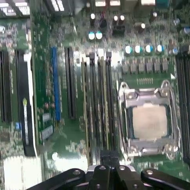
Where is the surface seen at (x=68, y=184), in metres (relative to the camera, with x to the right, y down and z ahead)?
(-0.017, 0.055, 0.096)

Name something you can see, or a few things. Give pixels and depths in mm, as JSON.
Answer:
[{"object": "slot bank", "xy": [94, 118], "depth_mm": 198}]

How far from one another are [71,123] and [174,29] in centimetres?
18.3

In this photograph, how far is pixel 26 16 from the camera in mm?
202

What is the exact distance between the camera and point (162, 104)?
0.649 feet

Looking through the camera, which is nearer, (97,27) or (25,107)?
(25,107)

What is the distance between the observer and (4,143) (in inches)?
7.75

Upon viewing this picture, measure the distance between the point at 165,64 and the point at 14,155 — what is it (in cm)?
22.2

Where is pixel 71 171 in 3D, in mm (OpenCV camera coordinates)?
(-16, 52, 106)

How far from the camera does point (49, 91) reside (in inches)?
6.55

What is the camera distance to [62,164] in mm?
197

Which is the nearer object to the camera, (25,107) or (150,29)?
(25,107)

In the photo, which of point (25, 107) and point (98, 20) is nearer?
point (25, 107)

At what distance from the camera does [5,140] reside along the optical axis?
0.197 metres

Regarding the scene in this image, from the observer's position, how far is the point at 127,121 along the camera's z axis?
19.7 centimetres

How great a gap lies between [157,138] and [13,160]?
17.8cm

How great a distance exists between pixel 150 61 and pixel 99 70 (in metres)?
0.068

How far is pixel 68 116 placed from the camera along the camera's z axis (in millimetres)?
197
